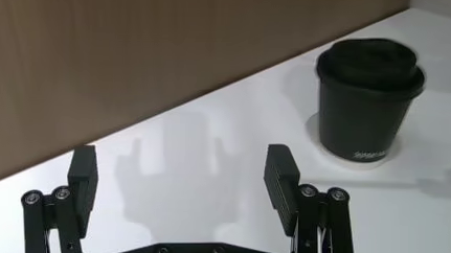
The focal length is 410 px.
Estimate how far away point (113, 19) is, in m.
0.397
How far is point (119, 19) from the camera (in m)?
0.401
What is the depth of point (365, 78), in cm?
33.4
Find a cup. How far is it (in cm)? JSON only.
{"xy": [366, 98], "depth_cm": 33.4}
